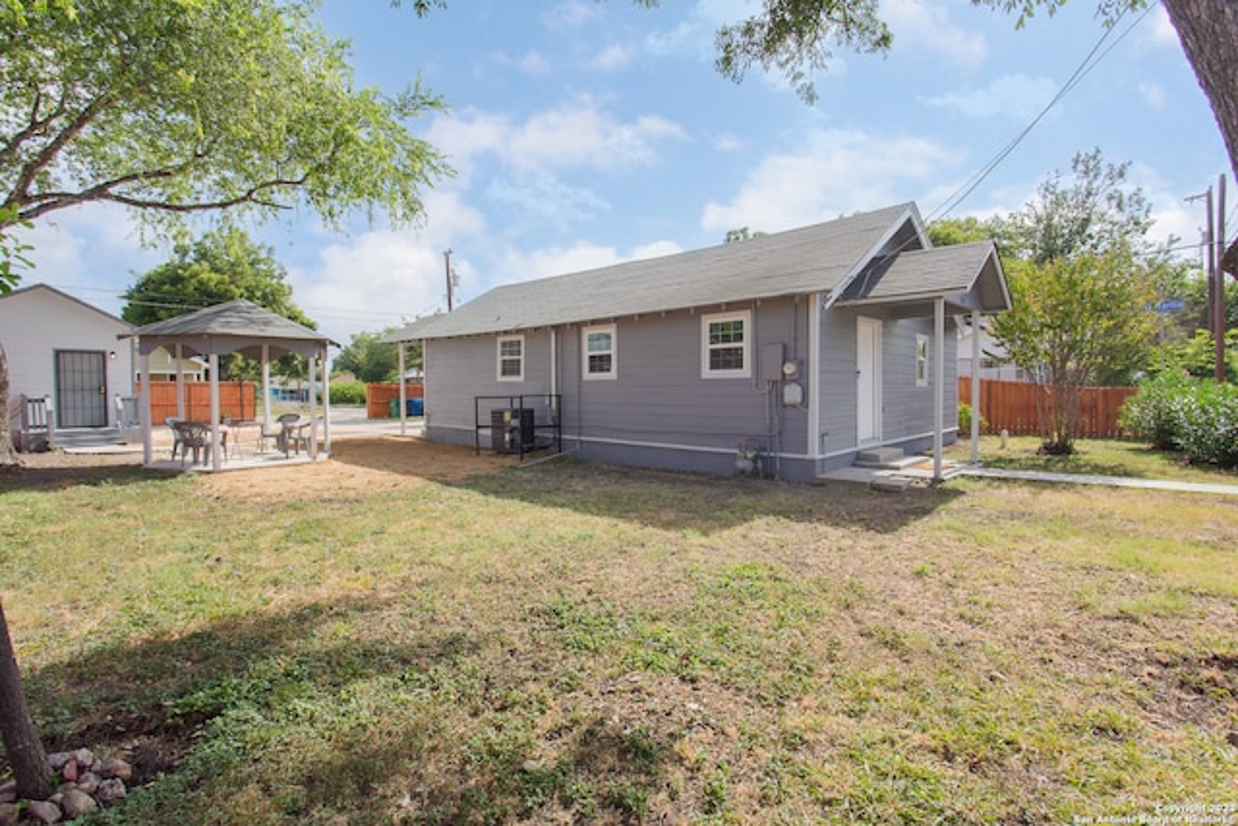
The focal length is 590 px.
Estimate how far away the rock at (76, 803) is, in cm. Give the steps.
Edge pixels: (60, 804), (97, 804)
Real size: about 13.7 cm
Size in pixels = 97 - 60 = 37 px
Depth = focal length * real size / size in pixels = 590 * 13.7 / 37 = 218.5 cm
